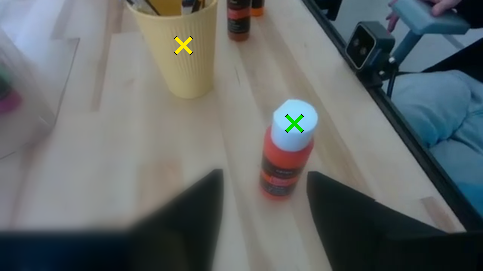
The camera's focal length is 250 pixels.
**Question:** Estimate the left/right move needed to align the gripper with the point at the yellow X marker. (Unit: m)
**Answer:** 0.065 left

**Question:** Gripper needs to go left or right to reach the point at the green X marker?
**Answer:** right

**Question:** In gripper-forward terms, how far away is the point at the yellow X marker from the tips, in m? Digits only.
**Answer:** 0.141

